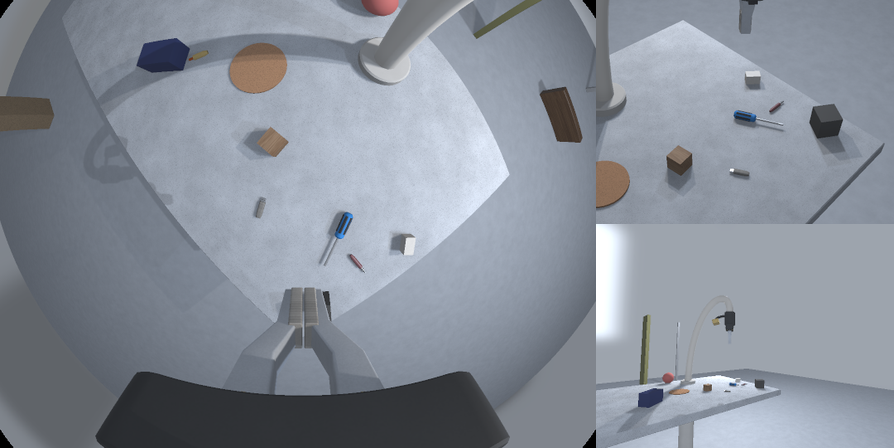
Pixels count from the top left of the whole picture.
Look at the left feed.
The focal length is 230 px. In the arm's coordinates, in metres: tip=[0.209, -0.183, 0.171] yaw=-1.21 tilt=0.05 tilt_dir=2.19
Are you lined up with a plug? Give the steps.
Plug: pixel (260, 207)
Spot straight below the gripper: (310, 210)
Error right in the picture ≈ -0.081 m
Error up in the picture ≈ 0.006 m
Picture right, in the arm's axes = (cos(yaw), sin(yaw)) = (cos(-1.21), sin(-1.21)) = (0.353, -0.936)
Picture up, in the arm's axes = (-sin(yaw), cos(yaw)) = (0.936, 0.353)
Move = error right × picture right + error up × picture up = -0.081 × (0.353, -0.936) + 0.006 × (0.936, 0.353) = (-0.023, 0.078) m
Target = tip + move = (0.209, -0.183) + (-0.023, 0.078) = (0.186, -0.105) m
Distance to move = √((-0.023)² + 0.078²) = 0.081 m
Lined up (within 0.02 m)? 0.081 ≥ 0.02, so no
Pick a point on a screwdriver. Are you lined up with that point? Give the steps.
Screwdriver: pixel (341, 230)
Spot straight below the gripper: (310, 210)
Error right in the picture ≈ 0.052 m
Error up in the picture ≈ -0.031 m
Picture right, in the arm's axes = (cos(yaw), sin(yaw)) = (cos(-1.21), sin(-1.21)) = (0.353, -0.936)
Picture up, in the arm's axes = (-sin(yaw), cos(yaw)) = (0.936, 0.353)
Move = error right × picture right + error up × picture up = 0.052 × (0.353, -0.936) + (-0.031) × (0.936, 0.353) = (-0.011, -0.060) m
Target = tip + move = (0.209, -0.183) + (-0.011, -0.060) = (0.198, -0.243) m
Distance to move = √((-0.011)² + (-0.060)²) = 0.061 m
Lined up (within 0.02 m)? 0.061 ≥ 0.02, so no
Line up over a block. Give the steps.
Block: pixel (273, 142)
Spot straight below the gripper: (310, 210)
Error right in the picture ≈ -0.053 m
Error up in the picture ≈ 0.111 m
Picture right, in the arm's axes = (cos(yaw), sin(yaw)) = (cos(-1.21), sin(-1.21)) = (0.353, -0.936)
Picture up, in the arm's axes = (-sin(yaw), cos(yaw)) = (0.936, 0.353)
Move = error right × picture right + error up × picture up = -0.053 × (0.353, -0.936) + 0.111 × (0.936, 0.353) = (0.085, 0.089) m
Target = tip + move = (0.209, -0.183) + (0.085, 0.089) = (0.294, -0.094) m
Distance to move = √(0.085² + 0.089²) = 0.123 m
Lined up before the move (within 0.02 m)? 0.123 ≥ 0.02, so no
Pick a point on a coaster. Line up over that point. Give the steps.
Coaster: pixel (258, 68)
Spot straight below the gripper: (310, 210)
Error right in the picture ≈ -0.082 m
Error up in the picture ≈ 0.248 m
Picture right, in the arm's axes = (cos(yaw), sin(yaw)) = (cos(-1.21), sin(-1.21)) = (0.353, -0.936)
Picture up, in the arm's axes = (-sin(yaw), cos(yaw)) = (0.936, 0.353)
Move = error right × picture right + error up × picture up = -0.082 × (0.353, -0.936) + 0.248 × (0.936, 0.353) = (0.203, 0.164) m
Target = tip + move = (0.209, -0.183) + (0.203, 0.164) = (0.412, -0.019) m
Distance to move = √(0.203² + 0.164²) = 0.261 m
Lined up before the move (within 0.02 m)? 0.261 ≥ 0.02, so no
